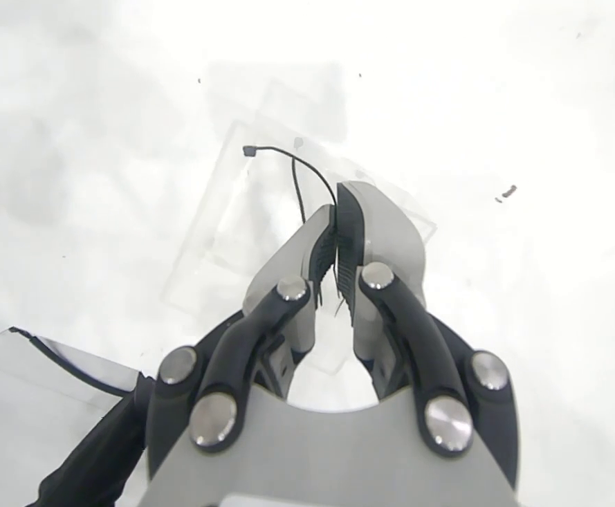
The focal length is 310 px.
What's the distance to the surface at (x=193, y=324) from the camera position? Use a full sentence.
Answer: By my estimate, the surface at (x=193, y=324) is 21.3 cm from the camera.
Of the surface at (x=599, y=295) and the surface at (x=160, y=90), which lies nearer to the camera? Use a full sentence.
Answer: Checking the surface at (x=599, y=295) against the surface at (x=160, y=90), the one with less depth is the surface at (x=160, y=90).
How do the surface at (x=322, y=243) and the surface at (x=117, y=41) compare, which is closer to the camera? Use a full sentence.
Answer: Depth-wise, of the surface at (x=322, y=243) and the surface at (x=117, y=41), the nearer is the surface at (x=322, y=243).
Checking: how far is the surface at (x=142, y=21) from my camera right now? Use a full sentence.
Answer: The surface at (x=142, y=21) lies at roughly 13.5 cm from the camera.
